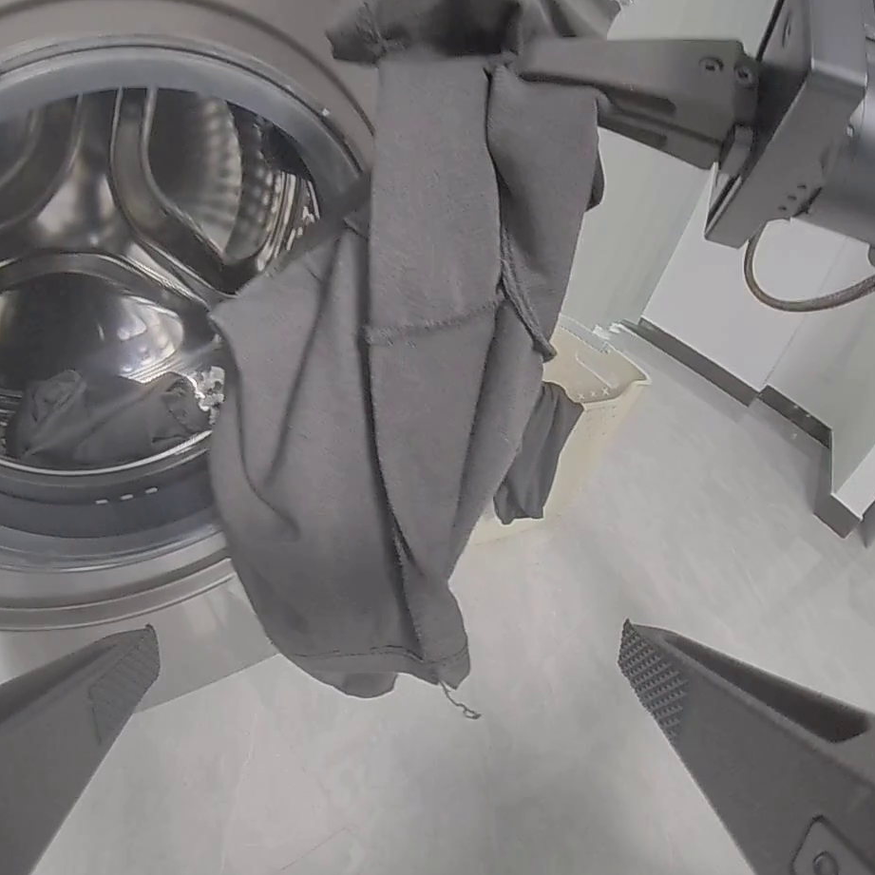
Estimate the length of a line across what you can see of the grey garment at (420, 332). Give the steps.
Actual size ≈ 10.8 cm
Opposite edges: (246, 287), (540, 364)
Apparent size = √((540 − 246)² + (364 − 287)²) = 304 px
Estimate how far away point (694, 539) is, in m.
1.038
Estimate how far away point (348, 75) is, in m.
0.228
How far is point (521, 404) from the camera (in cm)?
16.7
